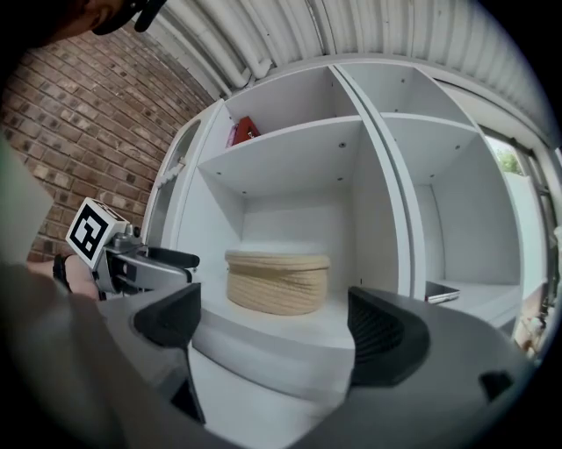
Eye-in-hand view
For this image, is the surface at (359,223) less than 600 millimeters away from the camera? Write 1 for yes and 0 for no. 1
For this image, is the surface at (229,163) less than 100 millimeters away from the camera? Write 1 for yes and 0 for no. 0
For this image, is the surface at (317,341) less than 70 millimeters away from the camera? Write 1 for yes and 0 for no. 0
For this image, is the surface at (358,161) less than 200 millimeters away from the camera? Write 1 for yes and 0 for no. 0
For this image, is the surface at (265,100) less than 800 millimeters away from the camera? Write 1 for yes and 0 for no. 1
